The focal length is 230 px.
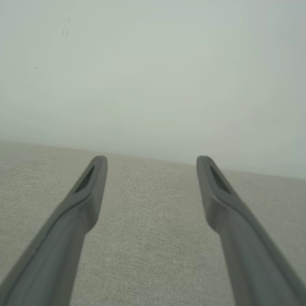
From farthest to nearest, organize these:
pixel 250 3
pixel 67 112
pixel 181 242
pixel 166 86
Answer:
pixel 67 112, pixel 166 86, pixel 250 3, pixel 181 242

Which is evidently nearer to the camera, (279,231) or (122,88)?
(279,231)

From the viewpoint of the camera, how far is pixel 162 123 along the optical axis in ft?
2.031

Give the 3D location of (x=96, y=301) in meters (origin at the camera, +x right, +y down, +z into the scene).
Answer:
(-0.056, 0.147, 0.222)

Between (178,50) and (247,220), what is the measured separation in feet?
1.736

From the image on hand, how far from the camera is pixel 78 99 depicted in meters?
0.640

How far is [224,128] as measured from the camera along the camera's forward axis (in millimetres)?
587

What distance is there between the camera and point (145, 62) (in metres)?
0.558

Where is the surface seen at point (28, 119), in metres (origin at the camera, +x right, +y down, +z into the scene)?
(-0.395, -0.108, 0.710)

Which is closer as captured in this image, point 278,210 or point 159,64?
point 278,210

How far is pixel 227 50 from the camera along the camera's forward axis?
0.510 meters

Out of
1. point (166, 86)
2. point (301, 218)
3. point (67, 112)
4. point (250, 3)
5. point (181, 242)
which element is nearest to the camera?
point (181, 242)

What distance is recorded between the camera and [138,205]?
0.344 m

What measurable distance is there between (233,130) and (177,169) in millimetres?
226

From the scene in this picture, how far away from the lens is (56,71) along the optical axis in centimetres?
61.9

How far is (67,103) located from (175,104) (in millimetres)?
316

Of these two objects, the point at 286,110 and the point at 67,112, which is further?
the point at 67,112

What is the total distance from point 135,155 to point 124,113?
0.131m

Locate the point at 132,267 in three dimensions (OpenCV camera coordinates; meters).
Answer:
(-0.023, 0.128, 0.255)

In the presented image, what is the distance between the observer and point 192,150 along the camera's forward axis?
0.635m

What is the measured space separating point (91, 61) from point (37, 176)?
33.7 cm

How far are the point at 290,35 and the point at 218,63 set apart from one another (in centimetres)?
15.3

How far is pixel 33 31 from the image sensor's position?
1.919 ft
